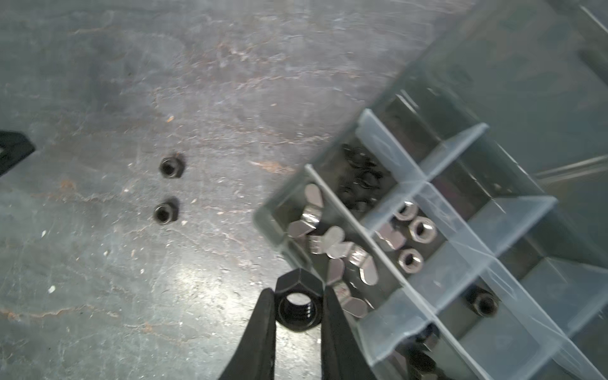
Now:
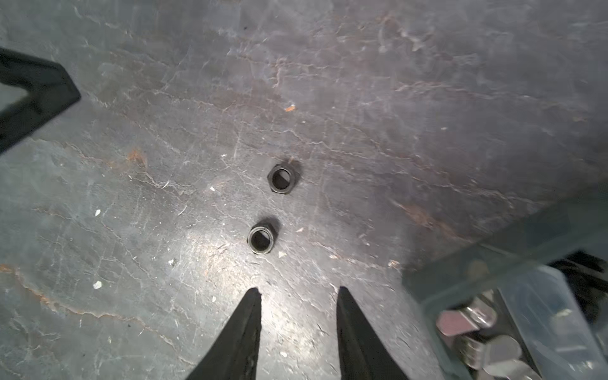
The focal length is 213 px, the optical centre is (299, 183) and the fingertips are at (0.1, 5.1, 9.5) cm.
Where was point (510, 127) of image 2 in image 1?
[314, 92]
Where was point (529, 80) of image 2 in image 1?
[318, 60]
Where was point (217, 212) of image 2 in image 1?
[132, 205]
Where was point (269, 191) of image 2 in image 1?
[165, 179]
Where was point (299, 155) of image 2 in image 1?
[182, 149]
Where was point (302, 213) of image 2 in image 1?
[193, 188]
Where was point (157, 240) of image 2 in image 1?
[92, 240]
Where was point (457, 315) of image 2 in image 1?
[300, 223]
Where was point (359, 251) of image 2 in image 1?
[237, 203]
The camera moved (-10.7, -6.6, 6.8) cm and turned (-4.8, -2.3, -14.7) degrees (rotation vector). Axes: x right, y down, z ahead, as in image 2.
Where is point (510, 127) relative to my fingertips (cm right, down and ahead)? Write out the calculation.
In image 1: (314, 92)
Lens distortion: small
Without the rotation = (314, 92) rotated by (4.8, 2.3, 14.7) degrees = (349, 78)
Disparity in x = 349 - 510 = -161 px
Pixels from centre = 349 - 299 = 50 px
Depth = (focal length × move right - pixels from centre × move ahead) / disparity = (213 × (-10.7) - 50 × 6.8) / (-161) = (-2279.1 - 340) / (-161) = -2619.1 / (-161) = 16.3 cm
Right of the camera ≈ 16.2 cm
Down from the camera ≈ -4.0 cm
Offset = (right, down, depth) - fingertips = (16.2, -4.0, 16.3) - (0.1, 5.1, 9.5) = (16.1, -9.1, 6.8) cm
Would closing now pinch that exact spot? no
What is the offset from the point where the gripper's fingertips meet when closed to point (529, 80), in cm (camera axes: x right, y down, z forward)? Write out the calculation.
In image 1: (318, 60)
Lens distortion: small
Without the rotation = (318, 60) rotated by (4.8, 2.3, 14.7) degrees = (363, 45)
Disparity in x = 363 - 529 = -166 px
Pixels from centre = 363 - 299 = 64 px
Depth = (focal length × move right - pixels from centre × move ahead) / disparity = (213 × (-10.7) - 64 × 6.8) / (-166) = (-2279.1 - 435.2) / (-166) = -2714.3 / (-166) = 16.4 cm
Right of the camera ≈ 17.8 cm
Down from the camera ≈ -7.4 cm
Offset = (right, down, depth) - fingertips = (17.8, -7.4, 16.4) - (0.1, 5.1, 9.5) = (17.7, -12.5, 6.9) cm
Would closing now pinch that exact spot? no
